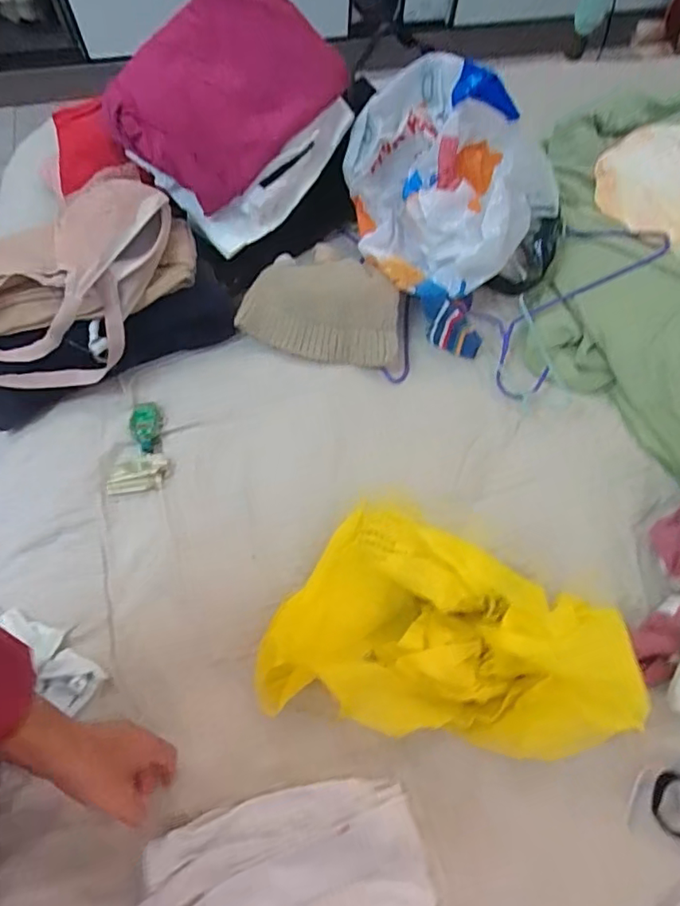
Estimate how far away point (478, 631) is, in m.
0.434
